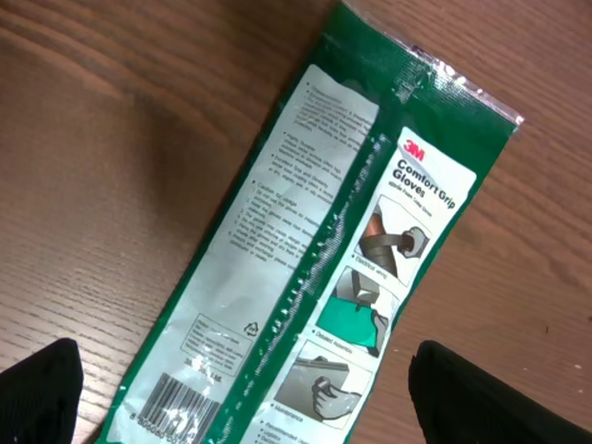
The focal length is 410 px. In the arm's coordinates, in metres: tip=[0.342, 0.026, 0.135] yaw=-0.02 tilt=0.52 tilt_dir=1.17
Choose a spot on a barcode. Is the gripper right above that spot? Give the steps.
Barcode: pixel (180, 411)
Spot straight below the gripper: (190, 285)
Error right in the picture ≈ -0.006 m
Error up in the picture ≈ -0.068 m
Picture right, in the arm's axes = (cos(yaw), sin(yaw)) = (cos(-0.02), sin(-0.02)) = (1.000, -0.020)
Picture up, in the arm's axes = (-sin(yaw), cos(yaw)) = (0.020, 1.000)
Move = error right · picture right + error up · picture up = -0.006 · (1.000, -0.020) + (-0.068) · (0.020, 1.000) = (-0.007, -0.068) m
New position = tip + move = (0.342, 0.026) + (-0.007, -0.068) = (0.335, -0.042) m
Length of the move = √((-0.007)² + (-0.068)²) = 0.068 m
Lined up (within 0.02 m)? 0.068 ≥ 0.02, so no
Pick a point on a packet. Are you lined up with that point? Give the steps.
Packet: pixel (383, 137)
Spot straight below the gripper: (190, 285)
Error right in the picture ≈ 0.112 m
Error up in the picture ≈ 0.086 m
Picture right, in the arm's axes = (cos(yaw), sin(yaw)) = (cos(-0.02), sin(-0.02)) = (1.000, -0.020)
Picture up, in the arm's axes = (-sin(yaw), cos(yaw)) = (0.020, 1.000)
Move = error right · picture right + error up · picture up = 0.112 · (1.000, -0.020) + 0.086 · (0.020, 1.000) = (0.114, 0.084) m
New position = tip + move = (0.342, 0.026) + (0.114, 0.084) = (0.456, 0.110) m
Length of the move = √(0.114² + 0.084²) = 0.142 m
Lined up (within 0.02 m)? 0.142 ≥ 0.02, so no
